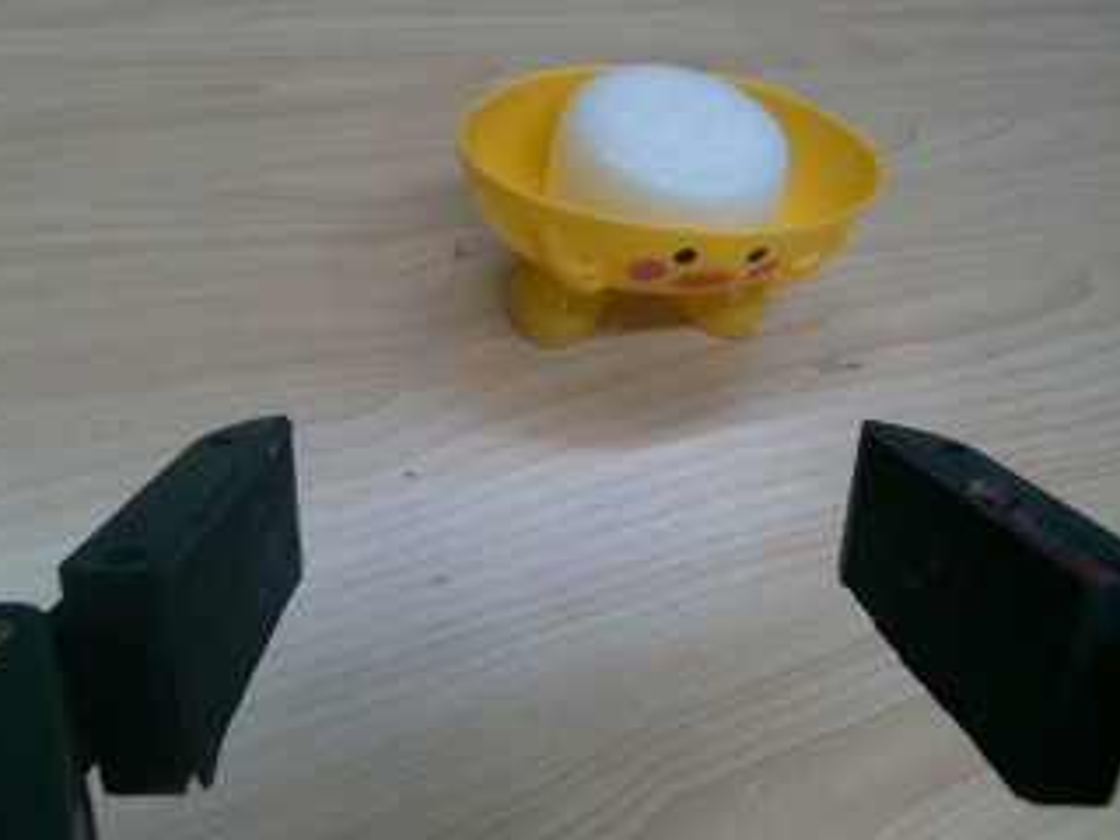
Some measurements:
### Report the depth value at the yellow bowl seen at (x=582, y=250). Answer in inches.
roughly 7.8 in

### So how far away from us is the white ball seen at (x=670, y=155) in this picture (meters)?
roughly 0.198 m

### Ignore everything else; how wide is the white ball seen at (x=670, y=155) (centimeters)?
roughly 6.2 cm

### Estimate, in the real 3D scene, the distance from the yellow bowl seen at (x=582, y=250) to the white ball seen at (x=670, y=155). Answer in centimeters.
roughly 3.4 cm

